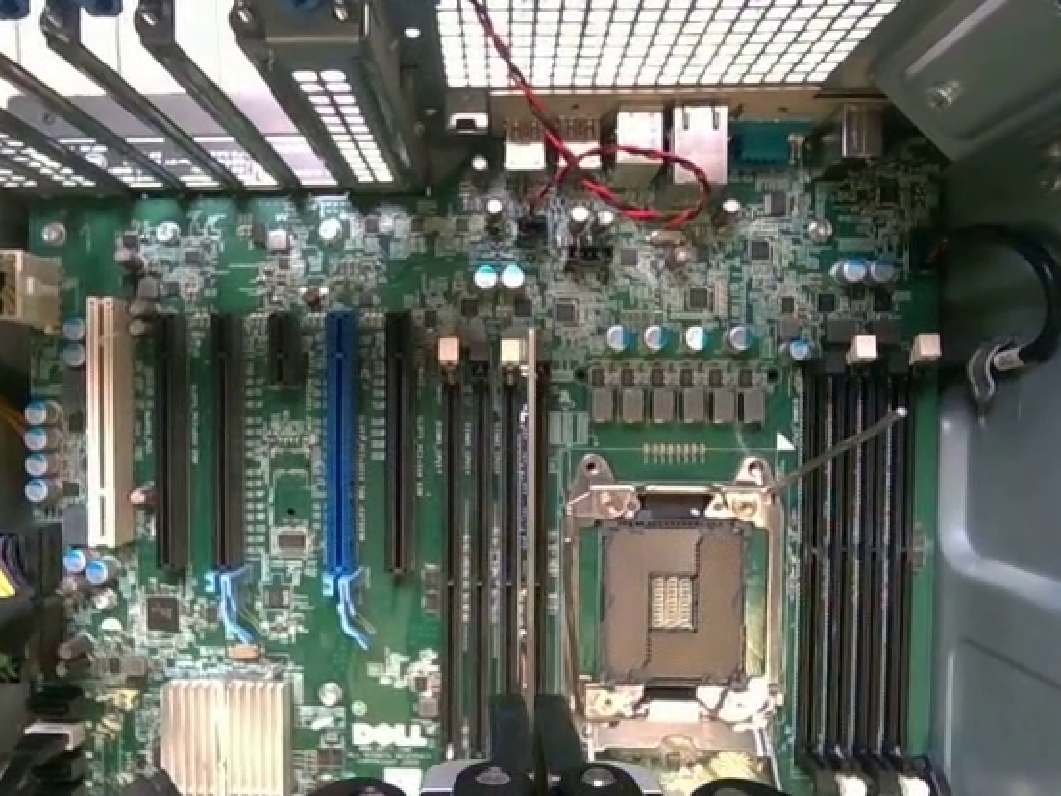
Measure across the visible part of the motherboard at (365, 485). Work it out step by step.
Physical size ≈ 31.6 cm
Endpoints: (32, 480), (935, 495)
Apparent size = sqrt((935 - 32)^2 + (495 - 480)^2) = 903 px
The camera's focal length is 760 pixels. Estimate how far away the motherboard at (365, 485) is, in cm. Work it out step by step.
Distance = focal length * physical size / apparent size = 760 * 31.6 / 903 = 26.6 cm
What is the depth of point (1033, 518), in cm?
22.1
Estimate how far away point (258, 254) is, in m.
0.269
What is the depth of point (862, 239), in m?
0.260
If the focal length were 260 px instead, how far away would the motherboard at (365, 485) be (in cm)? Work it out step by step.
Distance = focal length * physical size / apparent size = 260 * 31.6 / 903 = 9.1 cm
